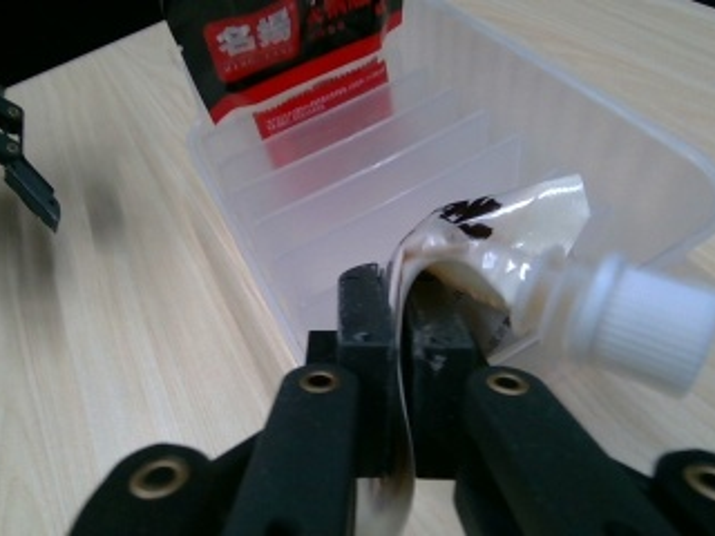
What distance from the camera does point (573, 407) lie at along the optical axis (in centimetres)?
21.0

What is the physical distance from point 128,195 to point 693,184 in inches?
12.64

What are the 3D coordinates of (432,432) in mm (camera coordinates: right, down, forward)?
(11, 25, 75)

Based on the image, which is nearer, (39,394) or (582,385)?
(582,385)

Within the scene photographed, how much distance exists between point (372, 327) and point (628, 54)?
1.204ft

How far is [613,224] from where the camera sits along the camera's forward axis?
20.5 cm

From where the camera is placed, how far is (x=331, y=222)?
0.229 metres

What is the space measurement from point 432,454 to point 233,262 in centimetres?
22.6

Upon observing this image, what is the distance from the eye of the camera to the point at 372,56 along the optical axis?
24.6 cm

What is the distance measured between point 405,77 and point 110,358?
219 millimetres

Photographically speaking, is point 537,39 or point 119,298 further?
point 537,39

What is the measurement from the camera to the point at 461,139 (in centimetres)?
23.7

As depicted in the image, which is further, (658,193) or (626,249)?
(626,249)

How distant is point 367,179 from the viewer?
0.225 meters

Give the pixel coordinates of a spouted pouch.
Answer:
(517, 240)

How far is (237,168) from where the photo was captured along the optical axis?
24.5cm

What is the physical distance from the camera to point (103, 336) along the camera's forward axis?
0.865 ft

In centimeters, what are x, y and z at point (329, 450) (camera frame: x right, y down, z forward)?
(-0.3, 2.1, 5.6)
